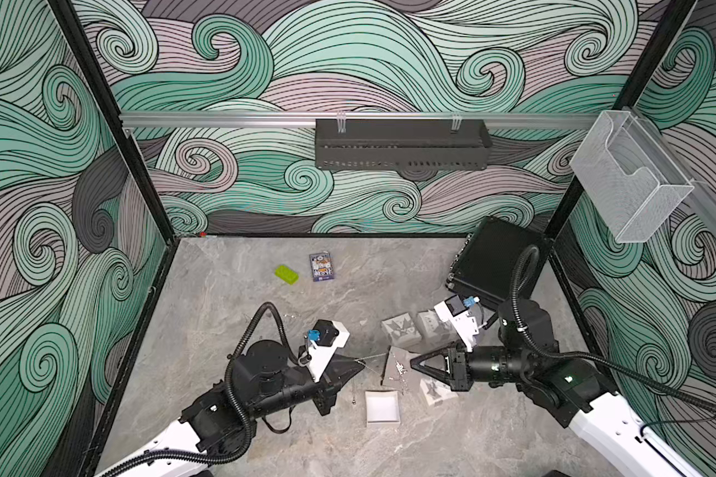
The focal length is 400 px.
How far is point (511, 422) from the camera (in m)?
0.870
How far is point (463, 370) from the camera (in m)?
0.610
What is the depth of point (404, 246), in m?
1.214
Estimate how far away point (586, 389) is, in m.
0.516
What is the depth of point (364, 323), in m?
1.039
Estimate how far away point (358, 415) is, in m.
0.878
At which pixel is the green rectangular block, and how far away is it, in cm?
(283, 271), 112.2 cm
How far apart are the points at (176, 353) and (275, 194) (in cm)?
51.4
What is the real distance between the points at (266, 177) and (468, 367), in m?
0.766
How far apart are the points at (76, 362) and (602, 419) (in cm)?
95.5
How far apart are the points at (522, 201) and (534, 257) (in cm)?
63.0
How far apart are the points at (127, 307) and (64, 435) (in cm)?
33.6
